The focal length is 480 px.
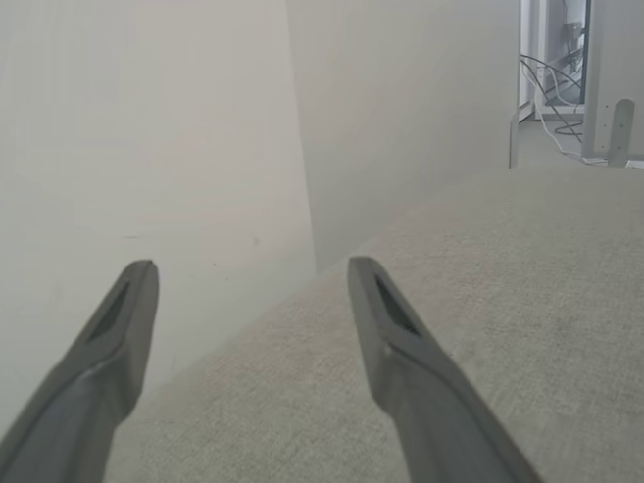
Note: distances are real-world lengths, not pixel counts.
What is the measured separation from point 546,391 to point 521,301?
0.231 ft

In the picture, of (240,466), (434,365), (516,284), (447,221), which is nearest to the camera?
(434,365)

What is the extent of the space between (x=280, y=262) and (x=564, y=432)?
388mm

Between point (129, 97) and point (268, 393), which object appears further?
point (129, 97)

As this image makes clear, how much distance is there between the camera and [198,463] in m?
0.199

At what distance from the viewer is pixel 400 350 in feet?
0.273

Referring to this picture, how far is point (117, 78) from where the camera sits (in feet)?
1.149

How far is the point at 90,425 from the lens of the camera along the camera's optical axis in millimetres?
68

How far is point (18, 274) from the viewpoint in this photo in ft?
1.054

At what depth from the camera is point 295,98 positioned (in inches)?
20.57

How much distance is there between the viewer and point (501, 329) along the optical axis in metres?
0.250

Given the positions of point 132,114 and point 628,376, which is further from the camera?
point 132,114

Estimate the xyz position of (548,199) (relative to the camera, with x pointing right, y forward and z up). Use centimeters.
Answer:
(18.3, 41.3, 3.6)

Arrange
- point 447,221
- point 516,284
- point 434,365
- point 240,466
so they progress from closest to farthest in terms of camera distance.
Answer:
point 434,365 → point 240,466 → point 516,284 → point 447,221

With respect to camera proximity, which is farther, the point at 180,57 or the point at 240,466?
the point at 180,57

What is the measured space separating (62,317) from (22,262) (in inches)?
2.23

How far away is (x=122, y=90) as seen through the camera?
35.6 centimetres

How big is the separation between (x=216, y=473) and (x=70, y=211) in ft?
0.788

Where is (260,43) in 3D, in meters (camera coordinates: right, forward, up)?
(-0.062, 0.463, 0.200)

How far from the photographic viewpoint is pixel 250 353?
0.875 feet

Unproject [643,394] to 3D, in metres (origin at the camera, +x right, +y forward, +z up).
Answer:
(0.122, 0.202, -0.058)

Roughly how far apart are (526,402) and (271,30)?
404mm

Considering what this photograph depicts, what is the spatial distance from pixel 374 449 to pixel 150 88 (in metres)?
0.320
